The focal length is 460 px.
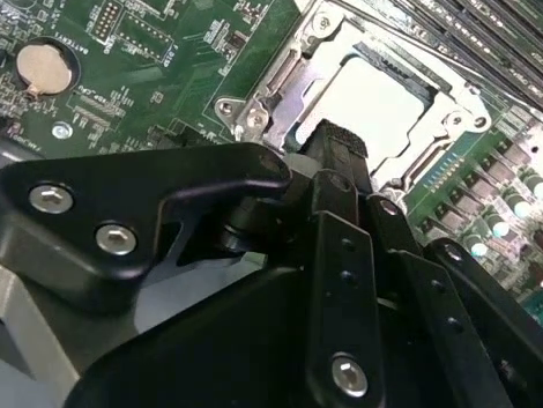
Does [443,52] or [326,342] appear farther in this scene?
[443,52]

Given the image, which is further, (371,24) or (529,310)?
(529,310)

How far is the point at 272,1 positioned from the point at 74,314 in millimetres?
137

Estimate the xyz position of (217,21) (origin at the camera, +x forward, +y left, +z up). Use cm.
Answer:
(17.3, 2.1, 7.0)

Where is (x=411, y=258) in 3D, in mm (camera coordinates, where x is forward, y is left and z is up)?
(102, -32, -12)

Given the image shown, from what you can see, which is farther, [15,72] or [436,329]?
[15,72]

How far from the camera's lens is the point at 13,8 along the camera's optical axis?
0.565 ft

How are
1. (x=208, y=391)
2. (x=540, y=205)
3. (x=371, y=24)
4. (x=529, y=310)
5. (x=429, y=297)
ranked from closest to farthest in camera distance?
1. (x=208, y=391)
2. (x=429, y=297)
3. (x=371, y=24)
4. (x=540, y=205)
5. (x=529, y=310)

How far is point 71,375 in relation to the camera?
2.63 inches

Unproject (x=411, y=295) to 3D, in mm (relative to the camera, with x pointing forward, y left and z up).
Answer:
(92, -28, -18)

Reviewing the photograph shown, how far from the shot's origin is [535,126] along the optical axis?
0.195 metres

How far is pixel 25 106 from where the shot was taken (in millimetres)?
193

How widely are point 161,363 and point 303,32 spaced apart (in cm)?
14.0

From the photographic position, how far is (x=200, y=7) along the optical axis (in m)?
0.170

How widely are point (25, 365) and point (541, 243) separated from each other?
226 millimetres

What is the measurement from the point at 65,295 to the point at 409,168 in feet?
0.531

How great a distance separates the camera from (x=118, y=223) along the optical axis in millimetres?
77

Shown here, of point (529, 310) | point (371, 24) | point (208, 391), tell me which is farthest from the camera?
point (529, 310)

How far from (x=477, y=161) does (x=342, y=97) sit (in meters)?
0.074

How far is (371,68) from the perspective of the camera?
173 millimetres

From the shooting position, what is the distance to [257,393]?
6.6cm

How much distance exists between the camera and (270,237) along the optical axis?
116 millimetres

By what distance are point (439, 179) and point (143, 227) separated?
0.165 meters
